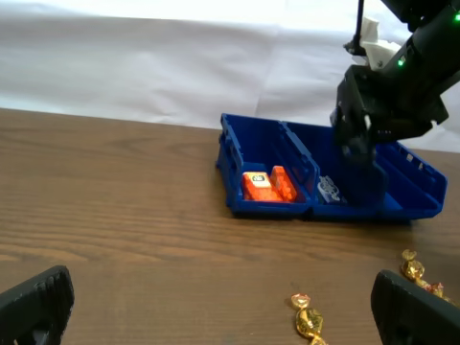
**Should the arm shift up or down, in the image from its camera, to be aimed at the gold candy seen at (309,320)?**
down

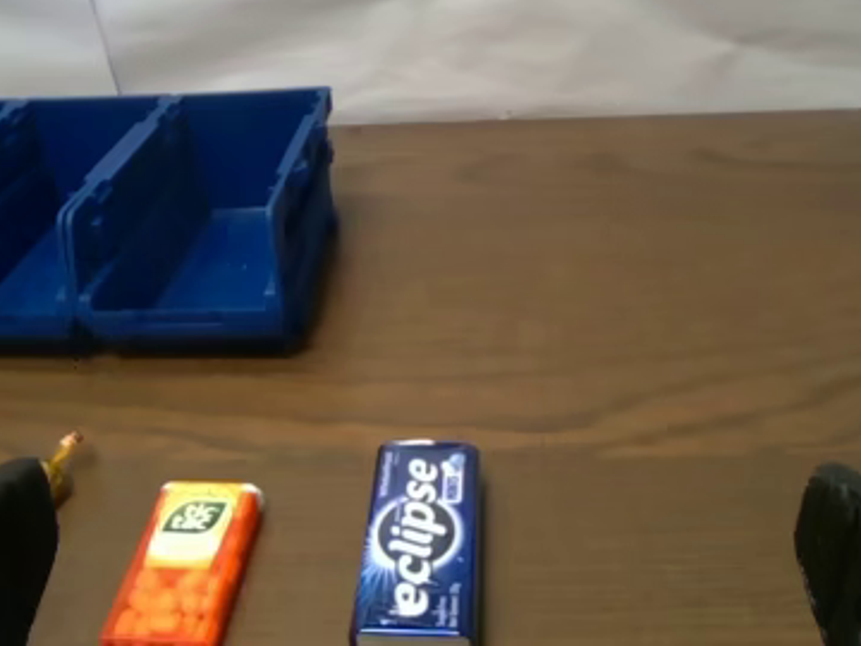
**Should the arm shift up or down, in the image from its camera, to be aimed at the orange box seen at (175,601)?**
down

